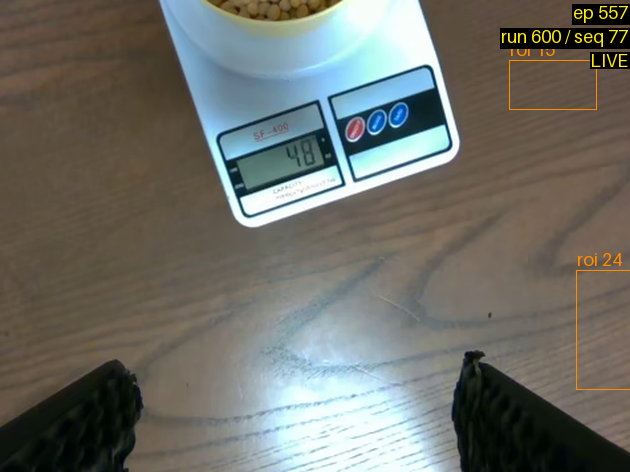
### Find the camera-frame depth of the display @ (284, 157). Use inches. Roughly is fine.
Roughly 11 inches.

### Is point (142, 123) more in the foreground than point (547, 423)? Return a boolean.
False

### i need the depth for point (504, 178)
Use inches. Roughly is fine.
Roughly 12 inches.

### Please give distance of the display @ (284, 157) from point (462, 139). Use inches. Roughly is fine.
Roughly 5 inches.

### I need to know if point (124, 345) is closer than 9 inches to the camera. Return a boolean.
False

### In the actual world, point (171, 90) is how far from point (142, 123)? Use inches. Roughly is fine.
Roughly 1 inch.

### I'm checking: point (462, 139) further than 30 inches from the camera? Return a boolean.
False

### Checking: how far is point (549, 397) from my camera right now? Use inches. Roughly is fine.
Roughly 12 inches.

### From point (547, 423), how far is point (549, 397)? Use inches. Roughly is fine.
Roughly 11 inches.

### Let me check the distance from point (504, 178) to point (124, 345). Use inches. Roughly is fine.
Roughly 11 inches.

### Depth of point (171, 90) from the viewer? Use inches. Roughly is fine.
Roughly 11 inches.

